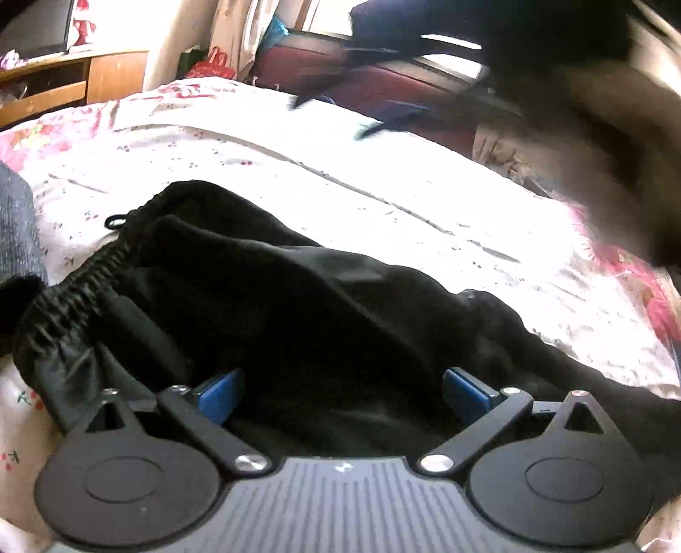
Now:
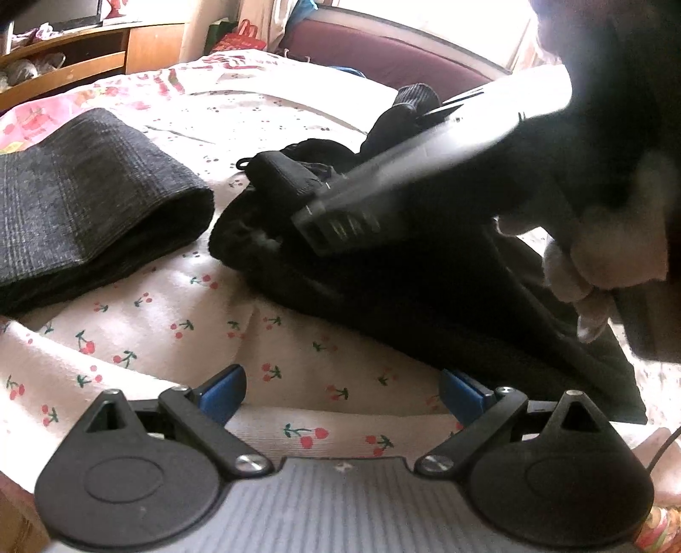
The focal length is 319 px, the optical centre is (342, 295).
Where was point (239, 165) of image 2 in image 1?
[109, 224]
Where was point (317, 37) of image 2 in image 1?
[288, 63]
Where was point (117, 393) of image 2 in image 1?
on the gripper
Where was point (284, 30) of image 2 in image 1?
[254, 57]
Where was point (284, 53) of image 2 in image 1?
[252, 81]
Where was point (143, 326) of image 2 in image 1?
out of view
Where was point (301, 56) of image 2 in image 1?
[270, 84]
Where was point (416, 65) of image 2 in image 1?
[388, 89]
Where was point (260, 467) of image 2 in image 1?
on the gripper
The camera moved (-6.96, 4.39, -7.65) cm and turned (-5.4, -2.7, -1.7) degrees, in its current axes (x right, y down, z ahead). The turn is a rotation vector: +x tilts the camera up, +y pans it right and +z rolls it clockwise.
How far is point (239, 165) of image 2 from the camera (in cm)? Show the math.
Same point in image 1: (109, 224)
Lens distortion: too large to triangulate
Estimated depth ≈ 26.9 cm
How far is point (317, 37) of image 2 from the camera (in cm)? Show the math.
Same point in image 1: (288, 63)
Lens distortion: too large to triangulate
Estimated depth ≈ 164.3 cm
